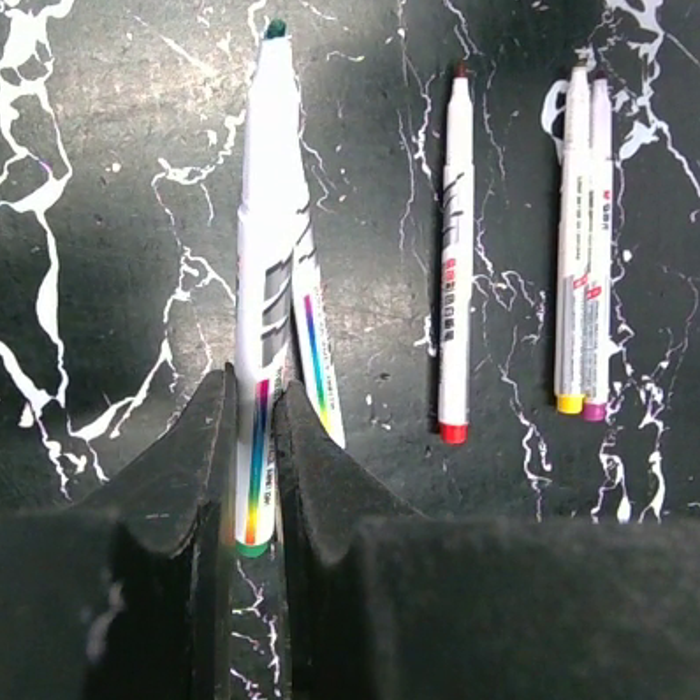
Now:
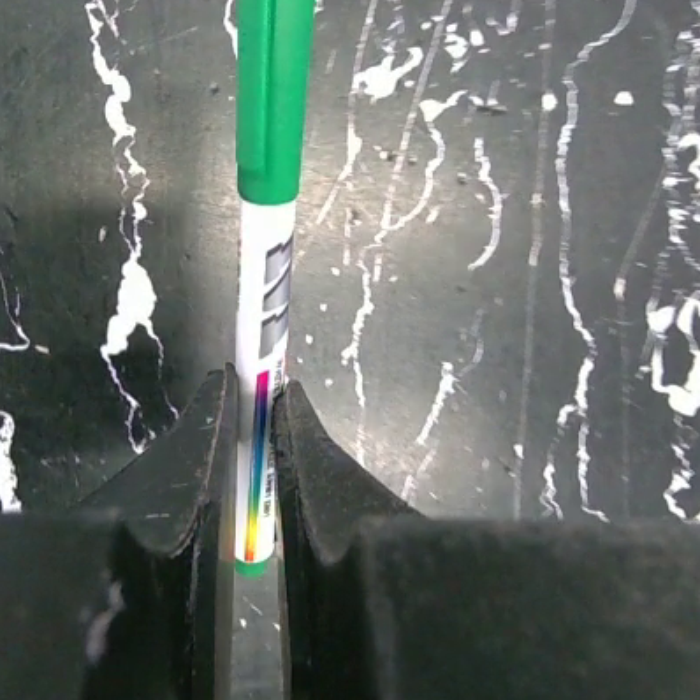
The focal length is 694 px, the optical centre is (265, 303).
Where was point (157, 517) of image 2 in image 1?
on the gripper
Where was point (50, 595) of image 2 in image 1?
on the gripper
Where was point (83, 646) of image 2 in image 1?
on the gripper
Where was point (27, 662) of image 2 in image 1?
on the gripper
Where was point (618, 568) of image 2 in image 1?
on the gripper
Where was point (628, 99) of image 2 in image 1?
out of view
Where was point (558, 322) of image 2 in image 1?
out of view
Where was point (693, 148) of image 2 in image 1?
out of view
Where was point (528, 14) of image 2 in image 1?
out of view
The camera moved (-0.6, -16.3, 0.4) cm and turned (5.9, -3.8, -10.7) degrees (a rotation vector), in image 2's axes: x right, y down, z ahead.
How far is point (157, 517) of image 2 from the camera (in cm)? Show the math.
Match in image 1: it moves with the camera, so can't triangulate
Estimated depth ≈ 7.6 cm
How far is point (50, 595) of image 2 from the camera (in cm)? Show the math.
Match in image 1: it moves with the camera, so can't triangulate
Estimated depth ≈ 3.2 cm
